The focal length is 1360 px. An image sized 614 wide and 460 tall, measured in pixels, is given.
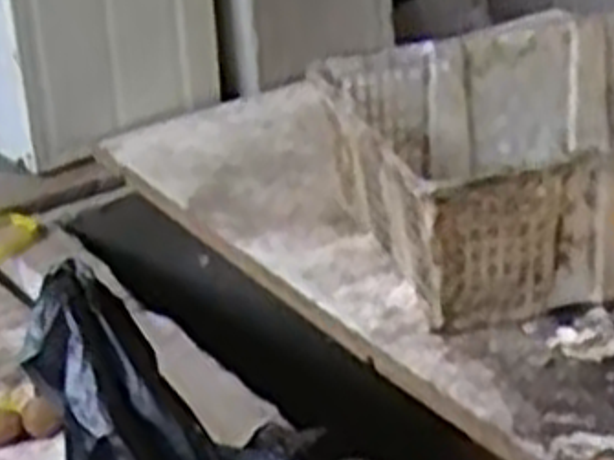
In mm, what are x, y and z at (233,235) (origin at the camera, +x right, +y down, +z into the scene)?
(-80, 6, 1498)

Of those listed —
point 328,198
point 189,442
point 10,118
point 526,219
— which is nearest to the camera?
point 189,442

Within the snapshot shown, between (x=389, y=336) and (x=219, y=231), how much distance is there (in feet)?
0.943

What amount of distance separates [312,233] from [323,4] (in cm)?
49.0

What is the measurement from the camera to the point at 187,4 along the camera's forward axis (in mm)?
1720

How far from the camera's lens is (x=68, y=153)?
5.582 ft

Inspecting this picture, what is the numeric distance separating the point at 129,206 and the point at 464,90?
41.2 centimetres

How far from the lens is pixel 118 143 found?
1.700 meters

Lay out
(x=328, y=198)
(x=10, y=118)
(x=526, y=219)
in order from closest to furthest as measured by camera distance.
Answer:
(x=526, y=219), (x=328, y=198), (x=10, y=118)

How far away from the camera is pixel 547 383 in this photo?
120.3 centimetres

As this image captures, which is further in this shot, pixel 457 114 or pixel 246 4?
pixel 246 4

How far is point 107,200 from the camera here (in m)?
1.638

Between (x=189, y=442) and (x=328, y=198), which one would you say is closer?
(x=189, y=442)

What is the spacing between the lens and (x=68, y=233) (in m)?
1.611

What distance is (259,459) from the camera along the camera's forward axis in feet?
2.724

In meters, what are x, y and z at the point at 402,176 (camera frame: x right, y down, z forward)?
(0.088, -0.050, 1.301)

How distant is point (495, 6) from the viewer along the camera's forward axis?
2203mm

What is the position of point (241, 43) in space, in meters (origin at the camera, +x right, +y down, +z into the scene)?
(-0.087, -0.248, 1.811)

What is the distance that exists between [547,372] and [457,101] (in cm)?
41.6

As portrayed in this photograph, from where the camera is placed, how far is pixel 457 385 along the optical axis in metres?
1.210

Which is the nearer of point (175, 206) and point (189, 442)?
point (189, 442)

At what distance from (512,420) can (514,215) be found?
0.192 metres

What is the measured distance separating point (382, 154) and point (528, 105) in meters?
0.355
